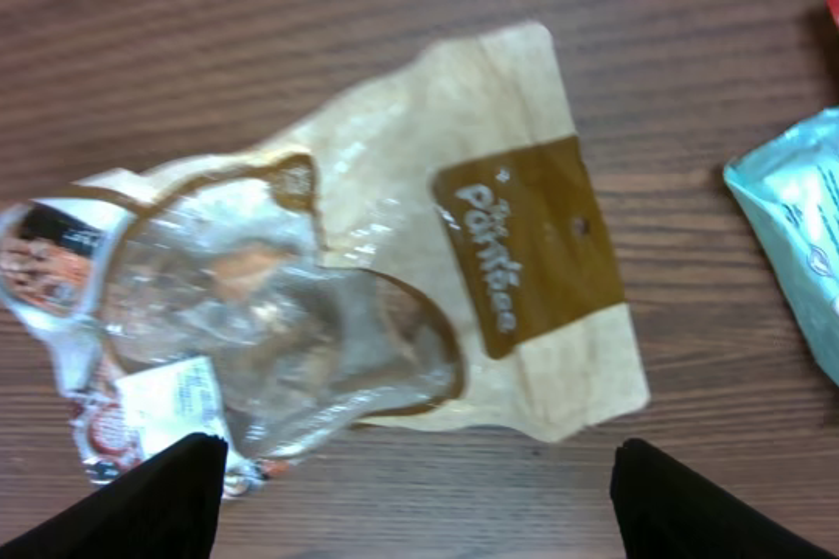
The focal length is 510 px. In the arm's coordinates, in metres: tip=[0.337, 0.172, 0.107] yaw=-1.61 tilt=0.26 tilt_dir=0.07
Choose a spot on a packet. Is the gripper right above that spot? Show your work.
Packet: pixel (814, 184)
Where the gripper would land: (430, 316)
Offset right in the image ≈ 0.131 m
Offset up in the image ≈ 0.053 m
Image right, in the arm's axes = (cos(yaw), sin(yaw)) = (cos(-1.61), sin(-1.61)) = (-0.039, -0.999)
Image up, in the arm's axes = (-sin(yaw), cos(yaw)) = (0.999, -0.039)
Move = offset right · image right + offset up · image up = 0.131 · (-0.039, -0.999) + 0.053 · (0.999, -0.039) = (0.048, -0.133) m
Target = tip + move = (0.337, 0.172) + (0.048, -0.133) = (0.385, 0.039) m
Length of the move = √(0.048² + (-0.133)²) = 0.141 m
Lined up (within 0.02 m)? 0.141 ≥ 0.02, so no
